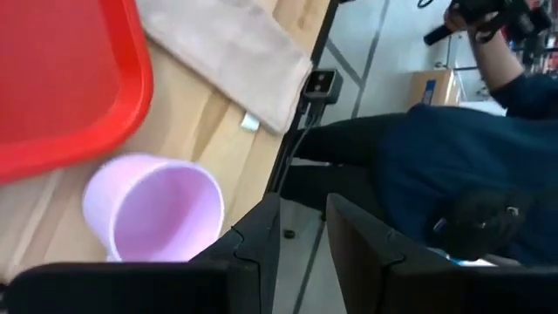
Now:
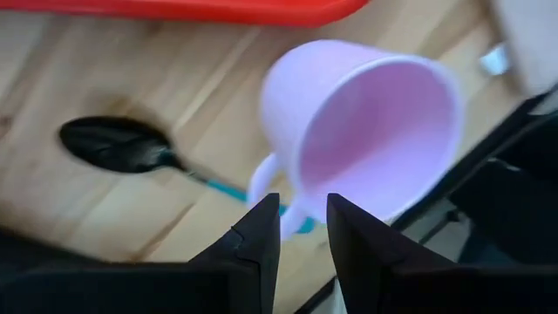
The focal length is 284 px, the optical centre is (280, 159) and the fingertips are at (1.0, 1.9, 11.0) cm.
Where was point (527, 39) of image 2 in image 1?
[258, 104]
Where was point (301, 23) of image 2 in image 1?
[92, 155]
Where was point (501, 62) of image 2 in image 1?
[254, 121]
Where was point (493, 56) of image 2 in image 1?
[247, 120]
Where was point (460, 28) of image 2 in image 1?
[217, 114]
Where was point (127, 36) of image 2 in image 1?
out of view
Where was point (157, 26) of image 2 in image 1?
out of view
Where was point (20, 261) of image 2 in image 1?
out of view
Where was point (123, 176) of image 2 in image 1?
out of view
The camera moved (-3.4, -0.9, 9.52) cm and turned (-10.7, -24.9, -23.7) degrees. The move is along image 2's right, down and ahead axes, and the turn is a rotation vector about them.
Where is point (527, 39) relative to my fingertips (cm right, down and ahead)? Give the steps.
Same point in image 1: (258, 104)
Lens distortion: small
Corrected for the turn = (258, 104) rotated by (10.7, 24.9, 23.7) degrees = (426, 63)
Shift in x = 426 − 527 = -101 px
Pixels from centre = 426 − 280 = 146 px
Depth = (focal length × move right − pixels from centre × move ahead) ÷ shift = (284 × (-3.4) − 146 × 9.52) ÷ (-101) = (-965.6 − 1389.92) ÷ (-101) = -2355.52 ÷ (-101) = 23.3 cm
Right of the camera ≈ 20.6 cm
Down from the camera ≈ -10.0 cm
Offset = (right, down, depth) − fingertips = (20.6, -10.0, 23.3) − (1.0, 1.9, 11.0) = (19.6, -11.9, 12.3) cm
Between the fingers? no
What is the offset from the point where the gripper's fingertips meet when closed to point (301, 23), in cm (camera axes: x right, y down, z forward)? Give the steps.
Same point in image 1: (92, 155)
Lens distortion: small
Corrected for the turn = (92, 155) rotated by (10.7, 24.9, 23.7) degrees = (255, 63)
Shift in x = 255 − 301 = -46 px
Pixels from centre = 255 − 280 = -25 px
Depth = (focal length × move right − pixels from centre × move ahead) ÷ shift = (284 × (-3.4) − (-25) × 9.52) ÷ (-46) = (-965.6 − (-238)) ÷ (-46) = -727.6 ÷ (-46) = 15.8 cm
Right of the camera = (x − centre x) × depth ÷ focal length = (301 − 280) × 15.8 ÷ 284 = 1.2 cm
Down from the camera = (y − centre y) × depth ÷ focal length = (23 − 159) × 15.8 ÷ 284 = -7.6 cm
Offset = (right, down, depth) − fingertips = (1.2, -7.6, 15.8) − (1.0, 1.9, 11.0) = (0.2, -9.5, 4.8) cm
Between the fingers? no
